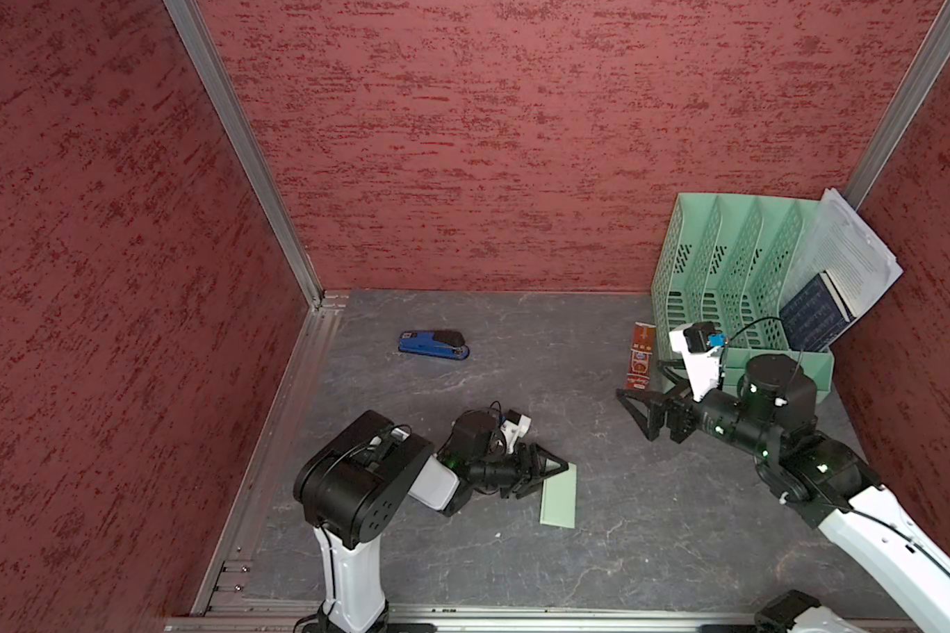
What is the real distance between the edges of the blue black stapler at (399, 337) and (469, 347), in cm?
15.4
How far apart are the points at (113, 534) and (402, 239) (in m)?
0.737
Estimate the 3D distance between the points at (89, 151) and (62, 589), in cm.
53.5
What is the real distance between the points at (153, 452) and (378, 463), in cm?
41.2
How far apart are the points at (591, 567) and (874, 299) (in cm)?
70.2
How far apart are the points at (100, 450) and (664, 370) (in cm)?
76.1
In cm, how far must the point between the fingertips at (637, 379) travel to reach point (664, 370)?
4.9
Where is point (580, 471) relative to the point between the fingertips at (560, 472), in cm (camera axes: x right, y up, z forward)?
3.9, -0.7, 3.1
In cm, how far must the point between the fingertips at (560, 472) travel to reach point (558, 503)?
5.5
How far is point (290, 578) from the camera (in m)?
0.816
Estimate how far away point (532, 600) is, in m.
0.804
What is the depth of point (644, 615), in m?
0.803
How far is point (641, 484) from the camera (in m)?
0.932
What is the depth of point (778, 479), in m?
0.525
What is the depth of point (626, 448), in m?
0.974
